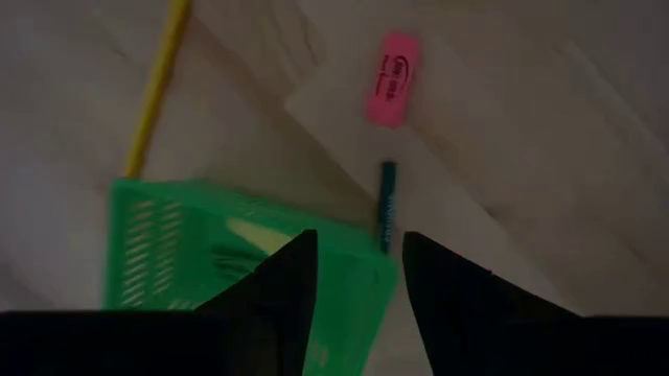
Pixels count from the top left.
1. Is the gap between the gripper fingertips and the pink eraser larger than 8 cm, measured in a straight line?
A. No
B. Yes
B
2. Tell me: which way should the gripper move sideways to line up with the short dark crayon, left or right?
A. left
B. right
B
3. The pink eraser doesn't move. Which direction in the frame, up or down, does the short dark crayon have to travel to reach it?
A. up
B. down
A
